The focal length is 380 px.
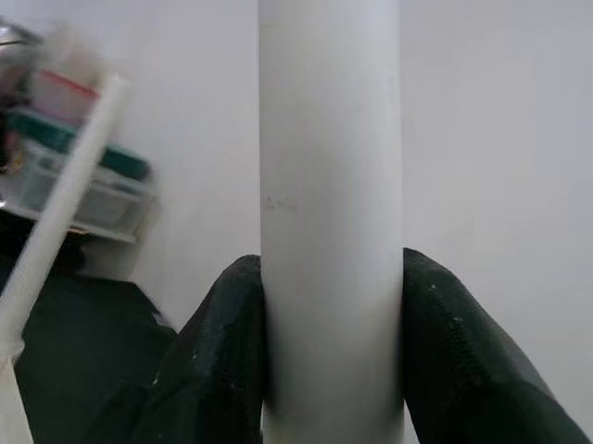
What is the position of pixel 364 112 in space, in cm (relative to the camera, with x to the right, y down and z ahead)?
(1.2, -2.0, 7.0)

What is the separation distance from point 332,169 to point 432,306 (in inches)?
1.20

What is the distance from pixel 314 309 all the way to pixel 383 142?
0.03 meters

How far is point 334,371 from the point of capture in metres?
0.07

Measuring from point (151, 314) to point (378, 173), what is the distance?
33.45 inches

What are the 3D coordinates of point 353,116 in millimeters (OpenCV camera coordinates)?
(10, -19, 69)

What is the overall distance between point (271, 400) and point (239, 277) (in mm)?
26

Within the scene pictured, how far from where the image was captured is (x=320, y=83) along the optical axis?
0.07 meters

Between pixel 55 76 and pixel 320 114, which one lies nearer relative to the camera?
pixel 320 114

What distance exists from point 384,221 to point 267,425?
0.153 ft

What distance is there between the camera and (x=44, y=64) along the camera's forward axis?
93.8 cm

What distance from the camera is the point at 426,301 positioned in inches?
2.72

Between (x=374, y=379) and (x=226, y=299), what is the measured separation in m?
0.03

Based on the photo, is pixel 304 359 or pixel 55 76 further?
pixel 55 76

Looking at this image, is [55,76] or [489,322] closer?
[489,322]

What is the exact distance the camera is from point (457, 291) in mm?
69

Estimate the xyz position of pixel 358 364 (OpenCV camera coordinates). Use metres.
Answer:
(0.011, 0.027, 0.071)

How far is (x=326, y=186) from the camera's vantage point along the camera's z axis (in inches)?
2.73

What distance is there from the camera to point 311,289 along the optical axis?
7.1 centimetres

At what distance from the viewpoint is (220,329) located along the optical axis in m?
0.06

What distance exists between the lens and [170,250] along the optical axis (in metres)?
0.85
